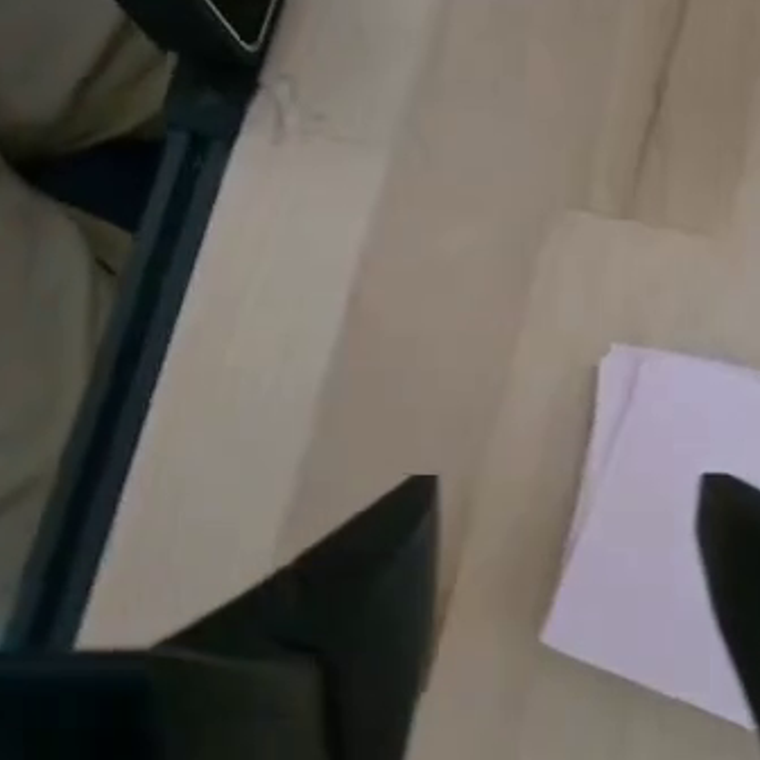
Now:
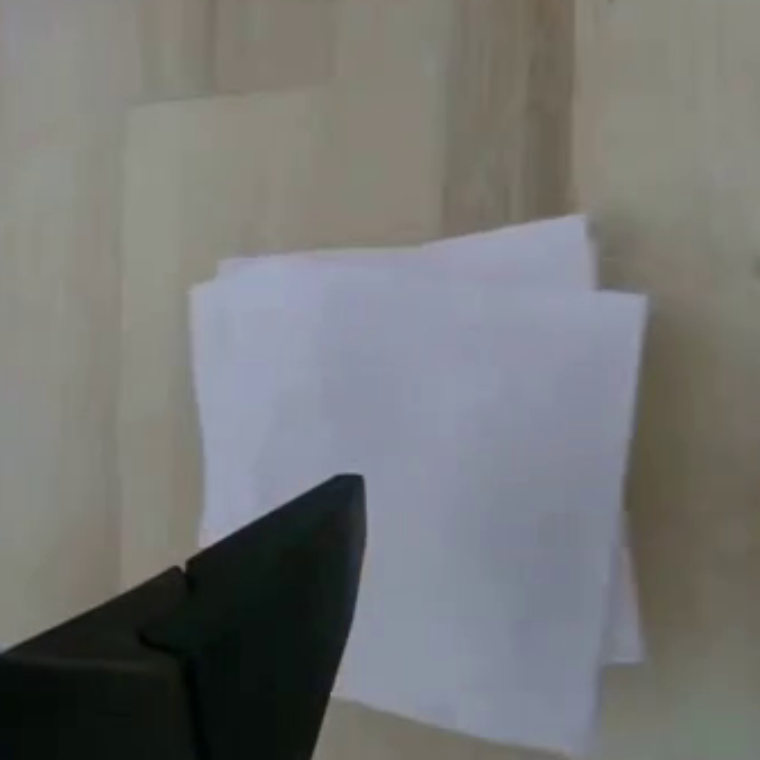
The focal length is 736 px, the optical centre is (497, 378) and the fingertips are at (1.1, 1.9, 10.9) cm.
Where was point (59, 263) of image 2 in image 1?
[465, 306]
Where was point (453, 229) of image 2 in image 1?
out of view
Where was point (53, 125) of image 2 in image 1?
[483, 201]
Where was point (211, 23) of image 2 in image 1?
[639, 170]
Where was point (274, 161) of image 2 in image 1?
[671, 283]
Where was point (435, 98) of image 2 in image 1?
out of view
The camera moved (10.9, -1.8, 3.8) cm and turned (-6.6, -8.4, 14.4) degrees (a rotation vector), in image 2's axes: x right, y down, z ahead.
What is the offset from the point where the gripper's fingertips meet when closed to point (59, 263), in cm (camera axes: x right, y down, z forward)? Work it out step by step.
In image 1: (465, 306)
Lens distortion: small
Without the rotation = (465, 306) rotated by (6.6, 8.4, -14.4) degrees = (544, 216)
Parallax in x = 544 - 59 = 485 px
Pixels from centre = 544 - 497 = 47 px
Depth = (focal length · move right - pixels from centre · move ahead) / parallax = (736 · 10.9 - 47 · 3.8) / 485 = (8022.4 - 178.6) / 485 = 7843.8 / 485 = 16.2 cm
Right of the camera = (x - centre x) · depth / focal length = (59 - 497) · 16.2 / 736 = -9.6 cm
Down from the camera = (y - centre y) · depth / focal length = (263 - 378) · 16.2 / 736 = -2.5 cm
From the fingertips = (right, down, depth) - fingertips = (-9.6, -2.5, 16.2) - (1.1, 1.9, 10.9) = (-10.7, -4.4, 5.3) cm
Between the fingers? no
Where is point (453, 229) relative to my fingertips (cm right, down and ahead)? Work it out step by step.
In image 1: out of view, so can't triangulate
Depth ≈ 13.8 cm
Right of the camera = (x - centre x) · depth / focal length = (453 - 497) · 13.8 / 736 = -0.8 cm
Down from the camera = (y - centre y) · depth / focal length = (229 - 378) · 13.8 / 736 = -2.8 cm
From the fingertips = (right, down, depth) - fingertips = (-0.8, -2.8, 13.8) - (1.1, 1.9, 10.9) = (-1.9, -4.7, 2.9) cm
Between the fingers? no
